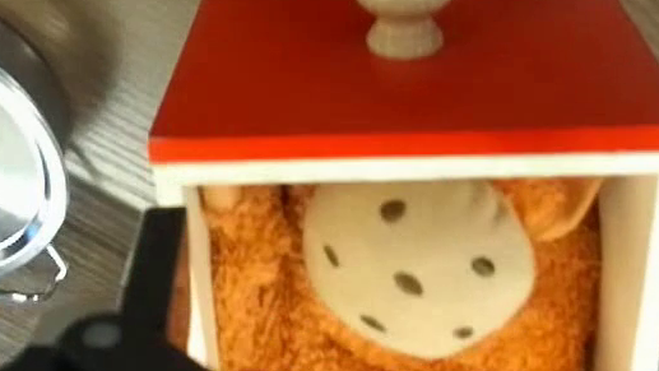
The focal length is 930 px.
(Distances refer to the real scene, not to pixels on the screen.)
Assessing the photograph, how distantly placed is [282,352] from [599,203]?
0.311 ft

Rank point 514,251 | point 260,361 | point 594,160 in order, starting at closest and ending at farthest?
1. point 594,160
2. point 514,251
3. point 260,361

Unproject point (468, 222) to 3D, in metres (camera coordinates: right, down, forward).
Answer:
(0.031, 0.008, 0.212)

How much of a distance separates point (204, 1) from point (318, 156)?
3.54 inches

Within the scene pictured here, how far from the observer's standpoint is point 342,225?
0.218m

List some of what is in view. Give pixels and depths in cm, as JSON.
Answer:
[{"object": "drawer", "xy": [543, 72], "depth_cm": 21.6}, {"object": "plush toy", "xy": [409, 327], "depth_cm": 22.3}, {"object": "round wooden knob", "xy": [403, 8], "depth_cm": 21.8}]

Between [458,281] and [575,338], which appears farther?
[575,338]

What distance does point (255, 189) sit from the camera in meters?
0.231

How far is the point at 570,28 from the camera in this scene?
0.769ft

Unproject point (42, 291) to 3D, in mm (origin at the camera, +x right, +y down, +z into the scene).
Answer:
(-111, 41, 359)

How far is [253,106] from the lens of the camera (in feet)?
0.691

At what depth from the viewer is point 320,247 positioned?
8.79 inches

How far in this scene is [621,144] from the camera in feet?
0.637

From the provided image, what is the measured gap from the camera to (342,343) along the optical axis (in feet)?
0.860

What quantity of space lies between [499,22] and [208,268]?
0.097 metres

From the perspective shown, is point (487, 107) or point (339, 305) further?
point (339, 305)

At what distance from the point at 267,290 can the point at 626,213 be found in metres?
0.096

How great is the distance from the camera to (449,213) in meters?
0.211
